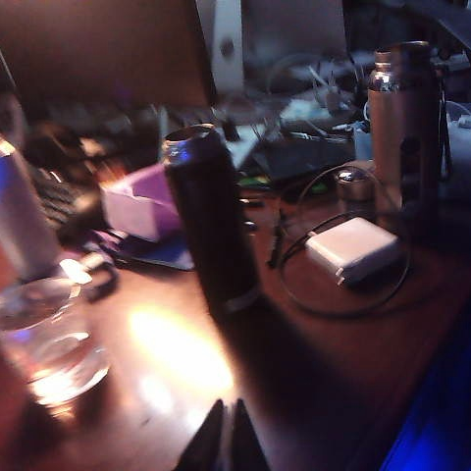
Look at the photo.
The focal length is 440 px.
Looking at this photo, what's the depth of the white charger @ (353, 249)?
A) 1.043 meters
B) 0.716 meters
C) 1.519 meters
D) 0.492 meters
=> D
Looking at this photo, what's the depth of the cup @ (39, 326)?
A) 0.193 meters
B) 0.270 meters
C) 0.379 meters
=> C
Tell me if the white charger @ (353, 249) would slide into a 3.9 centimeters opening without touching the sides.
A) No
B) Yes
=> A
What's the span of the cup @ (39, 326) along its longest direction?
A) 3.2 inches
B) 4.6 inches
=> B
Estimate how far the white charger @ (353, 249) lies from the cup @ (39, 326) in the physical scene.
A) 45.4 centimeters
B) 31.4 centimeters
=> B
